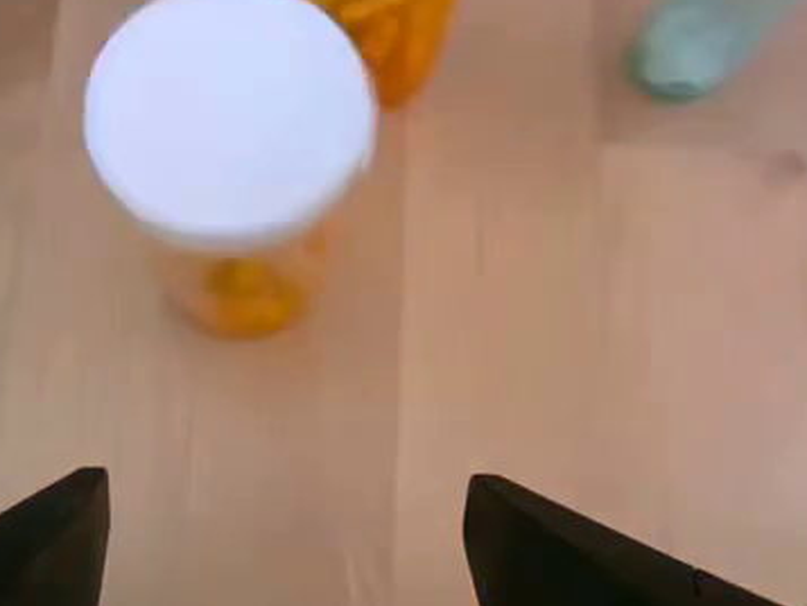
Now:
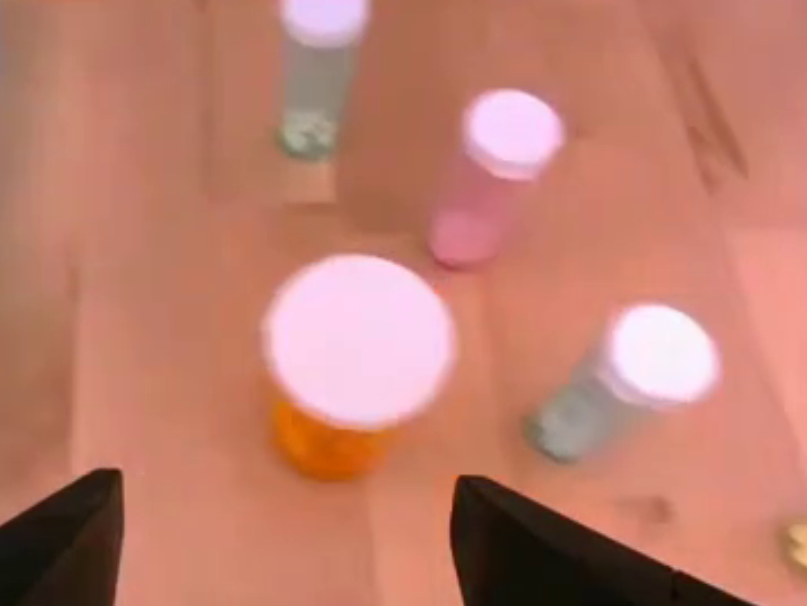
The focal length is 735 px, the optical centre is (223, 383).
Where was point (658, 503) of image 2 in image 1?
[789, 158]
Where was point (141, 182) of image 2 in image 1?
out of view
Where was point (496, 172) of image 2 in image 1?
out of view
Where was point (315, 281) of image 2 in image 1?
out of view
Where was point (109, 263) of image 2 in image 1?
out of view
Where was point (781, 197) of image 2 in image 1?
out of view
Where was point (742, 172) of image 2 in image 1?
out of view
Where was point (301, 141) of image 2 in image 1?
out of view
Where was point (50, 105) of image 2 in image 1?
out of view
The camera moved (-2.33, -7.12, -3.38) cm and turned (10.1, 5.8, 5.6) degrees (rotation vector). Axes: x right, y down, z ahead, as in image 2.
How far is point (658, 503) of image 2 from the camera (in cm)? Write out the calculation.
In image 1: (789, 158)
Lens distortion: too large to triangulate
Depth ≈ 23.2 cm
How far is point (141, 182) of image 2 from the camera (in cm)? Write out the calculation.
In image 1: out of view, so can't triangulate
Depth ≈ 27.9 cm
